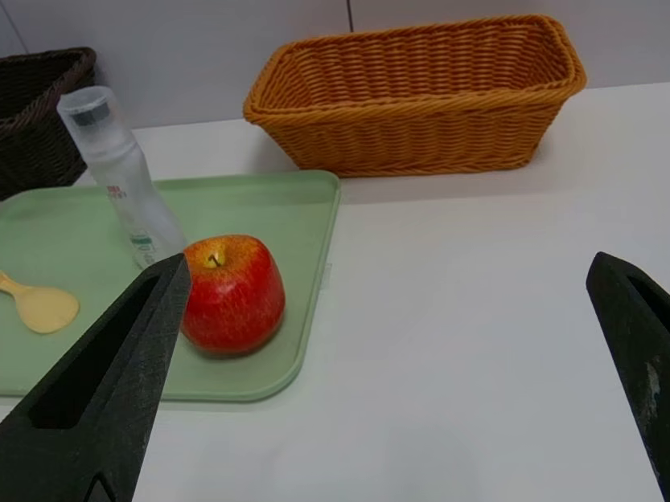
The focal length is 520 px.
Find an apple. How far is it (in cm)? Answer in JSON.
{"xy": [232, 293], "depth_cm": 31.6}
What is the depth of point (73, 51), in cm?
60.9
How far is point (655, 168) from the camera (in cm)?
45.6
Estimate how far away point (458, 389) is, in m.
0.321
